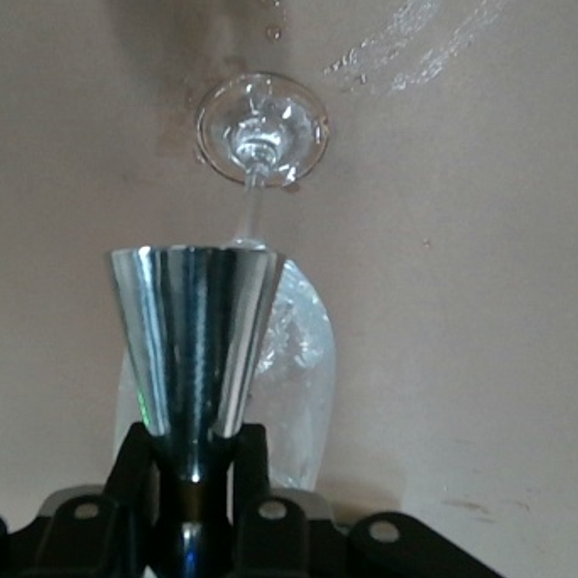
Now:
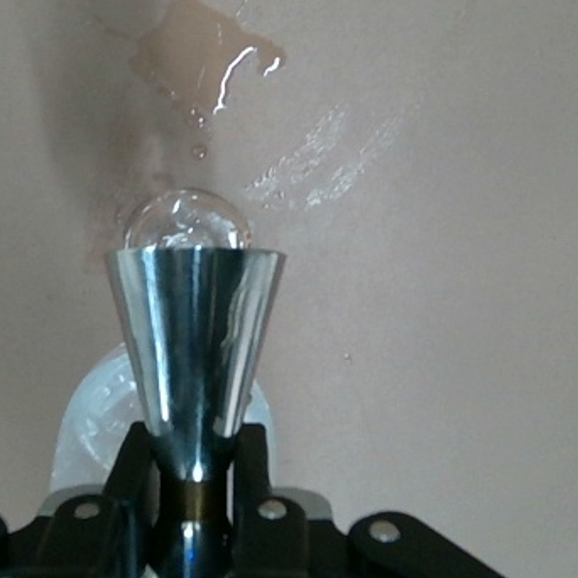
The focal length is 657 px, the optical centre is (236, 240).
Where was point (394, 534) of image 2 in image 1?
on the gripper
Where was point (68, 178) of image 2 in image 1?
[136, 61]
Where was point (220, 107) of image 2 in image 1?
out of view
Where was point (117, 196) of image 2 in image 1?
[187, 80]
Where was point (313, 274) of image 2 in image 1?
[394, 161]
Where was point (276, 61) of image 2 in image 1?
out of view
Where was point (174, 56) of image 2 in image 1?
out of view
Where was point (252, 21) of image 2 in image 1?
out of view
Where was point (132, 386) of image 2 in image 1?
hidden
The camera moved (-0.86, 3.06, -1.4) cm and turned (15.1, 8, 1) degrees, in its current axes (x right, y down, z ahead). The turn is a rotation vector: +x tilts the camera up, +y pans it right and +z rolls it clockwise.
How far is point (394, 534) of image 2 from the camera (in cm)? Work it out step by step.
Match in image 1: it moves with the camera, so can't triangulate
Depth by eye ≈ 10.8 cm
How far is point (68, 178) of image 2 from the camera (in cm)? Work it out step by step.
Match in image 1: (136, 61)
Lens distortion: small
Corrected for the turn = (136, 61) rotated by (-15.1, -8, -1) degrees = (43, 238)
Parallax in y = 238 - 178 = 60 px
Pixels from centre = 238 - 240 = -2 px
Depth = (focal length * move down - pixels from centre * move ahead) / parallax = (657 * 3.06 - (-2) * (-1.4)) / 60 = (2010.42 - 2.8) / 60 = 2007.62 / 60 = 33.5 cm
